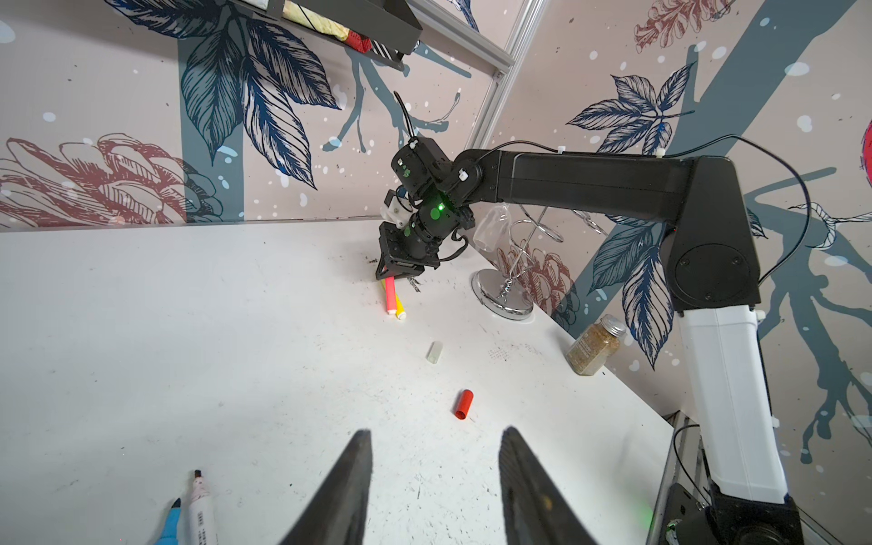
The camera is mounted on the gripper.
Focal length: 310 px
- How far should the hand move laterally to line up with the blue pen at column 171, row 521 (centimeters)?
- For the fingers to line up with the blue pen at column 171, row 521, the hand should shift 20.1 centimeters left.
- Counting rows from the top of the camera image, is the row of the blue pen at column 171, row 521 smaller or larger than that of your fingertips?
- The row number is larger for the blue pen at column 171, row 521.
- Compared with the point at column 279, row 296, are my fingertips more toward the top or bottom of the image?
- The fingertips are closer to the bottom edge than the point at column 279, row 296.
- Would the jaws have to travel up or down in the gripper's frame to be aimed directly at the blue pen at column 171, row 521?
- For pointing at the blue pen at column 171, row 521, the required vertical shift in the gripper's own frame is down.
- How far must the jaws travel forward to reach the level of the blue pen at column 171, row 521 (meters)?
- The along-axis distance from the fingertips to the blue pen at column 171, row 521 works out to 0.064 meters.
